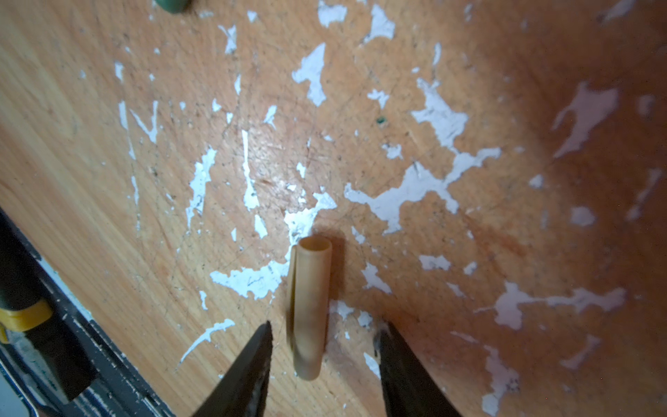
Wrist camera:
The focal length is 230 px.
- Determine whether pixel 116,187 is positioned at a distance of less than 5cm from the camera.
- no
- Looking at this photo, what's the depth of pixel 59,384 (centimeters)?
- Close to 15.1cm.
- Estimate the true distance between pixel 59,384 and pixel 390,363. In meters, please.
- Somewhere around 0.216m.
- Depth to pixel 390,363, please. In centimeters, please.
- The depth is 7.9cm.
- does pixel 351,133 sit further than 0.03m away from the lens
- yes
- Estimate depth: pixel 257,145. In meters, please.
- Roughly 0.090m.
